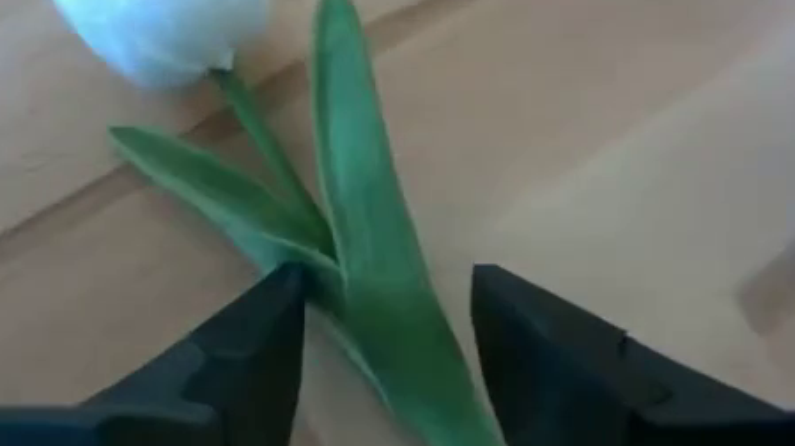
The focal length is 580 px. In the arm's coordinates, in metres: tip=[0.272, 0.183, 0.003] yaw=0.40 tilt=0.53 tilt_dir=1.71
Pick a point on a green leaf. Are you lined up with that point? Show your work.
Green leaf: pixel (393, 321)
Going straight down, the gripper lands at: (391, 287)
Gap right in the picture: about -0.001 m
Gap up in the picture: about -0.006 m
Picture right, in the arm's axes = (cos(yaw), sin(yaw)) = (cos(0.40), sin(0.40)) = (0.921, 0.389)
Picture up, in the arm's axes = (-sin(yaw), cos(yaw)) = (-0.389, 0.921)
Move = gap right * picture right + gap up * picture up = -0.001 * (0.921, 0.389) + (-0.006) * (-0.389, 0.921) = (0.001, -0.006) m
Goal = tip + move = (0.272, 0.183) + (0.001, -0.006) = (0.273, 0.177) m
Distance to move = sqrt(0.001^2 + (-0.006)^2) = 0.006 m
Lined up (within 0.02 m)? 0.006 < 0.02, so yes
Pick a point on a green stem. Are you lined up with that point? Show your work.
Green stem: pixel (236, 92)
Going straight down, the gripper lands at: (391, 287)
Gap right in the picture: about -0.030 m
Gap up in the picture: about 0.038 m
Picture right, in the arm's axes = (cos(yaw), sin(yaw)) = (cos(0.40), sin(0.40)) = (0.921, 0.389)
Picture up, in the arm's axes = (-sin(yaw), cos(yaw)) = (-0.389, 0.921)
Move = gap right * picture right + gap up * picture up = -0.030 * (0.921, 0.389) + 0.038 * (-0.389, 0.921) = (-0.042, 0.023) m
Goal = tip + move = (0.272, 0.183) + (-0.042, 0.023) = (0.230, 0.206) m
Distance to move = sqrt((-0.042)^2 + 0.023^2) = 0.048 m
Lined up (within 0.02 m)? 0.048 >= 0.02, so no
